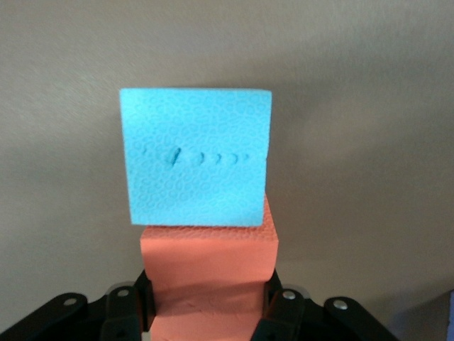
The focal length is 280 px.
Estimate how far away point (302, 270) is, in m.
0.204
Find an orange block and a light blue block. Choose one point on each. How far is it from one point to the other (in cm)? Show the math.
Orange block: at (208, 273), depth ≈ 12.0 cm
Light blue block: at (196, 142), depth ≈ 10.2 cm
Gap across the image ≈ 5.5 cm
Depth gap = 12.0 − 10.2 = 1.8 cm
Distance = √(gap across the image² + depth gap²) = √(5.5² + 1.8²) = 5.8 cm
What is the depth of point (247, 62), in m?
0.160
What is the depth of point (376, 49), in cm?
15.7
